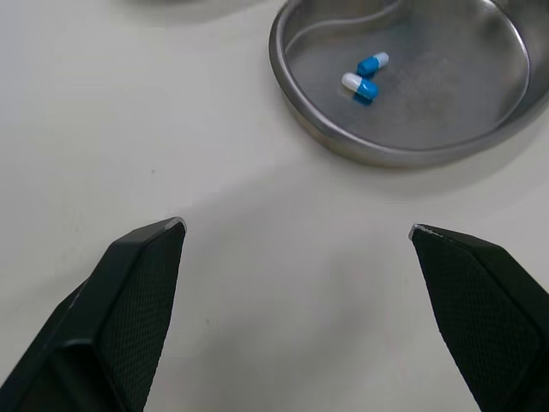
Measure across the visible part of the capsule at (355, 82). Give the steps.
Actual span ≈ 2.1 cm
Opposite edges: (343, 77), (378, 94)
Apparent span = √((378 − 343)² + (94 − 77)²) = 39 px
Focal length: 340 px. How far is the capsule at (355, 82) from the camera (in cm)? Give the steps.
Distance from the camera = focal length × actual span ÷ apparent span = 340 × 2.1 ÷ 39 = 18.3 cm
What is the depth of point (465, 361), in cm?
7.4
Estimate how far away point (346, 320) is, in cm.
12.5
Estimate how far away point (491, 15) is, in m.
0.206
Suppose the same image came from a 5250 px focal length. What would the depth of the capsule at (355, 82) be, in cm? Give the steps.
Distance from the camera = focal length × actual span ÷ apparent span = 5250 × 2.1 ÷ 39 = 282.7 cm
